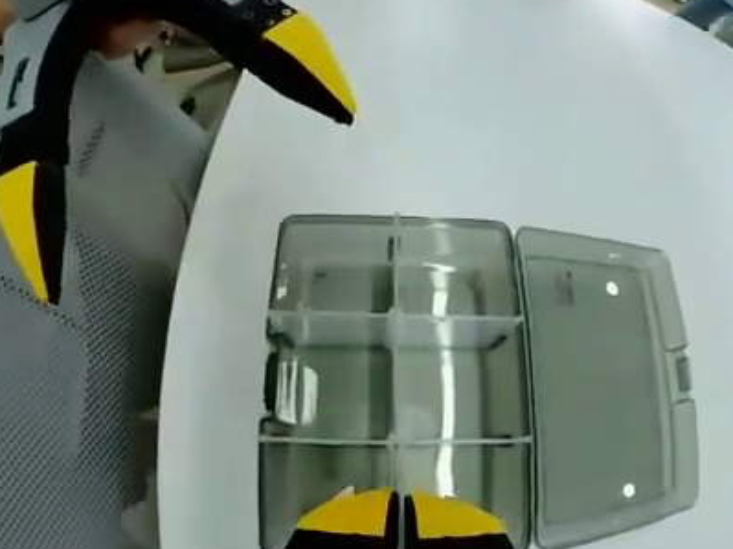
Looking at the point at <116, 399> and the point at <691, 133>, what sits nearer the lens is the point at <116, 399>.
The camera sees the box near <338, 265> at a depth of 9 inches.
The Euclidean distance from the box near <338, 265> to the point at <691, 133> measures 16 inches.
Of the point at <517, 467> and the point at <616, 331>, the one nearer the lens is the point at <517, 467>.
The point at <553, 263> has a depth from the camera of 8 inches.
Along the camera's viewing axis, the point at <254, 481> is 7 inches out.
